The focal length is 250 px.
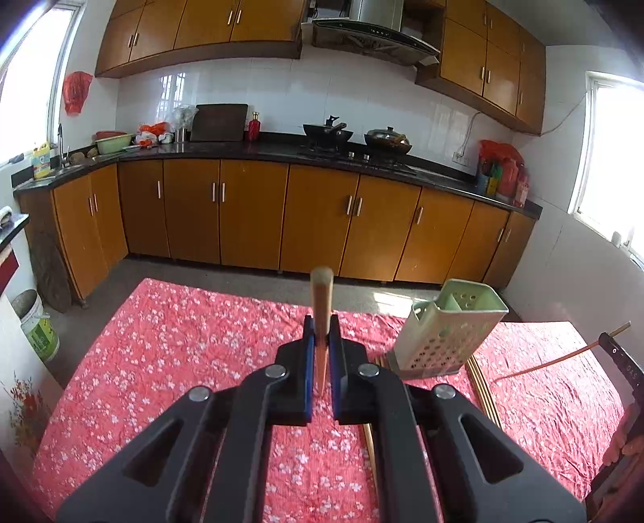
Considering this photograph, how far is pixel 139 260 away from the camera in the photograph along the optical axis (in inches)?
55.17

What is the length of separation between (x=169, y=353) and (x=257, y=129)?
1.635 m

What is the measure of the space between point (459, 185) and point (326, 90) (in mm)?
1150

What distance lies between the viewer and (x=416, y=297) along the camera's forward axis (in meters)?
1.601

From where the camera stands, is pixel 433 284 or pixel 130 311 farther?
pixel 433 284

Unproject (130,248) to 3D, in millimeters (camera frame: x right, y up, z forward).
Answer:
(-1356, 103, 1374)

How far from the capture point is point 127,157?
106.0cm

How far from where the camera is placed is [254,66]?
51.89 inches

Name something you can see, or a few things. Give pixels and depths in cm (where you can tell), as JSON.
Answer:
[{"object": "white bucket", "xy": [38, 326]}, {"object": "pale green perforated utensil holder", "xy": [447, 334], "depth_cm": 26.6}, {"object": "wooden chopstick", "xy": [321, 298]}, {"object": "red floral cloth", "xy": [161, 362], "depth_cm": 26.5}]

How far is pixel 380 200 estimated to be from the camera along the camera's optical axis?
1.320 m

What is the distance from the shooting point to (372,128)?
1.601 metres

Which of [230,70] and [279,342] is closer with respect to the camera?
[279,342]

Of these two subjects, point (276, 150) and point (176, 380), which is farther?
point (276, 150)

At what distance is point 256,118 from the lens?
1.469 metres

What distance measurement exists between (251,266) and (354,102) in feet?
4.449

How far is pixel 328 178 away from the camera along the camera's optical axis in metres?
1.246

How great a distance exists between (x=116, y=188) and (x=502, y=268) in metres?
2.864

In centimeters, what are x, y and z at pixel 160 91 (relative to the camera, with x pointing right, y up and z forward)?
(-128.3, 137.3, 130.2)
